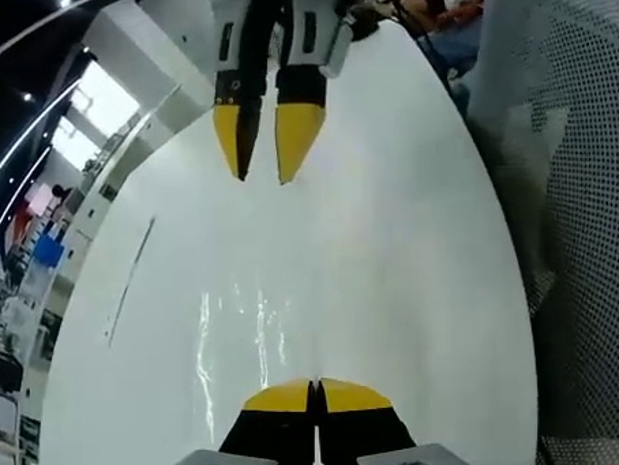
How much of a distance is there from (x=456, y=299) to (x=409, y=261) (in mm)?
48

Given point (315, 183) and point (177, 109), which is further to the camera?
point (177, 109)

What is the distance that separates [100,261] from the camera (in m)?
0.693

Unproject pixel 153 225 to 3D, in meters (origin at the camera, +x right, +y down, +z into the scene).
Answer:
(-0.328, -0.018, 0.544)

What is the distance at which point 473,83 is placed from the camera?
0.758 feet

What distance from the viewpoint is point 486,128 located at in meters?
0.228

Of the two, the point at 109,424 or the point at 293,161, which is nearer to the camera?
the point at 293,161

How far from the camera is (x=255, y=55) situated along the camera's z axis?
155 mm

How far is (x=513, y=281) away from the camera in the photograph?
0.154m

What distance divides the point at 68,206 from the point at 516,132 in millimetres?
3988

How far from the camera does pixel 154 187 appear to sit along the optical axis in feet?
2.304

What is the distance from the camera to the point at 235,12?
5.36 inches

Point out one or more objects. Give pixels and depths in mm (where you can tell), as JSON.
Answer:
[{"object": "clear zip bag", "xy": [237, 332]}, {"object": "white table", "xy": [412, 257], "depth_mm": 208}]

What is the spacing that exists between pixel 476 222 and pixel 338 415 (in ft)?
0.583

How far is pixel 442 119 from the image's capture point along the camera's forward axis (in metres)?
0.272

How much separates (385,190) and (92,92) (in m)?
5.192

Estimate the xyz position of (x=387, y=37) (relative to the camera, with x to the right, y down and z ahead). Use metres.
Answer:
(0.162, -0.409, 0.485)

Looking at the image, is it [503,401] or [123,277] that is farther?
[123,277]
